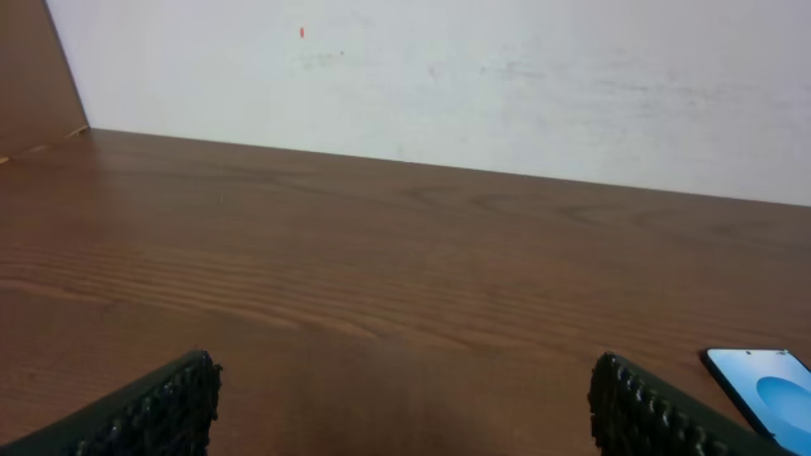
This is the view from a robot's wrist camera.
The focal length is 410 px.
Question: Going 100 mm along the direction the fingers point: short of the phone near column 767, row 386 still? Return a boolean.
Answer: true

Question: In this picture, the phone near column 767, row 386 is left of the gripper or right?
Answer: right

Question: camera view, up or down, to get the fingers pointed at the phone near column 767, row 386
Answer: down

